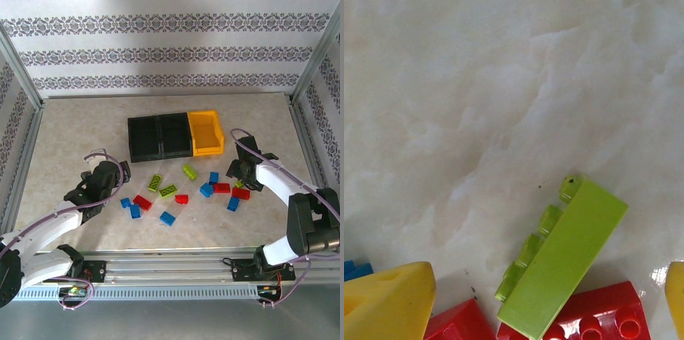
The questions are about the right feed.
Laterally, the lime green brick at pixel 563,260 lies away from the gripper tips by 0.5 cm to the right.
For a straight-on approach to the red brick at pixel 607,322, shift the end effector 2.4 cm to the right and 3.7 cm down.
Only counting the approach direction, the lime green brick at pixel 563,260 is forward of the fingertip plane by 1.3 cm.
The range from the camera to the red brick at pixel 607,322 is 11.9 cm.
